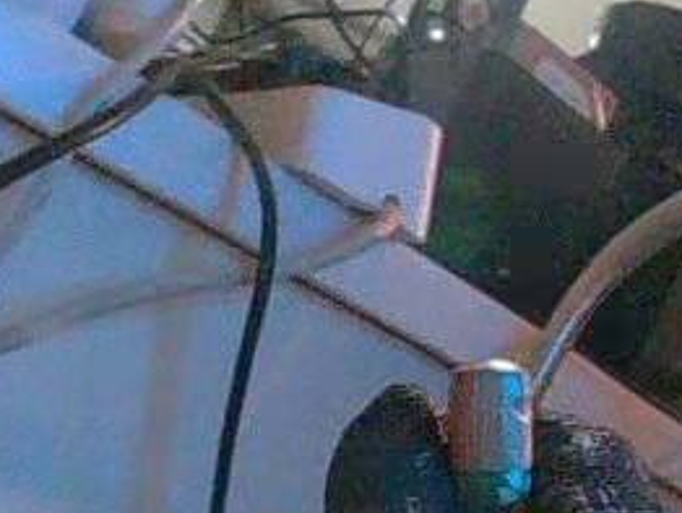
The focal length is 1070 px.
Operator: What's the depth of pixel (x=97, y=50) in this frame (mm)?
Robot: Approx. 397 mm.
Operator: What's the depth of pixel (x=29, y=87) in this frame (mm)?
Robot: Approx. 391 mm.
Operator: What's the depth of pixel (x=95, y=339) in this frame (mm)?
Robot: Approx. 444 mm.
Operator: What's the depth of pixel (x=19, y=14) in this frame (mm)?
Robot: Approx. 388 mm.
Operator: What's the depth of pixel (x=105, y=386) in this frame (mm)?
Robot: Approx. 449 mm.
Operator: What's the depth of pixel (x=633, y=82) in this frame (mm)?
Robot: Approx. 752 mm.
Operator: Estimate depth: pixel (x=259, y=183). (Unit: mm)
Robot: Approx. 405 mm.
